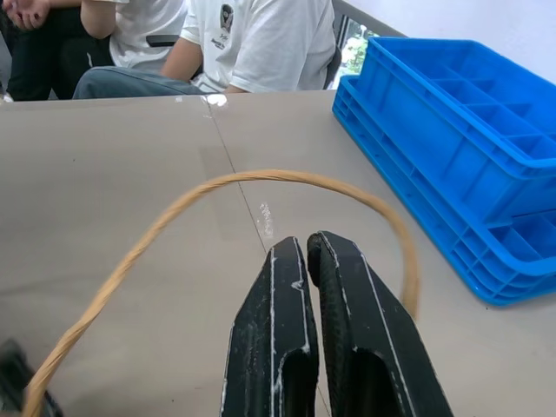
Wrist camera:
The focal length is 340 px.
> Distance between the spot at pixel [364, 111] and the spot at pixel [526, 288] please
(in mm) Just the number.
299
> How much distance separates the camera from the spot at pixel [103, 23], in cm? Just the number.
105
